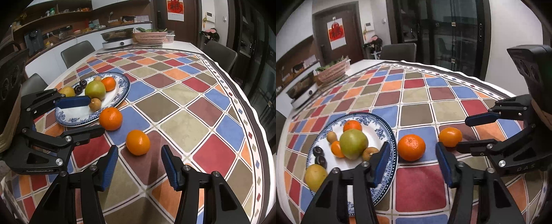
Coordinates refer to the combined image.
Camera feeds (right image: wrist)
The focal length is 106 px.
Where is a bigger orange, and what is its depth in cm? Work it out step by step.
Location: (411, 147)
Opposite edges: (397, 148), (425, 148)
Span in the image = 425 - 397 = 28 px
Physical span ~ 3.9 cm
Depth = focal length * physical span / span in the image = 106 * 3.9 / 28 = 14.8 cm
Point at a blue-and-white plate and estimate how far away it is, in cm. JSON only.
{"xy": [386, 128], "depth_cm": 18.4}
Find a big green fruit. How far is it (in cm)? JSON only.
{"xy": [353, 144], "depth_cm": 13.1}
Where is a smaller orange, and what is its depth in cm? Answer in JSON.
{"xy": [450, 137], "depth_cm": 14.7}
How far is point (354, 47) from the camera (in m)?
1.623
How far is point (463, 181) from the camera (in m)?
0.057
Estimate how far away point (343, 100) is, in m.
0.308
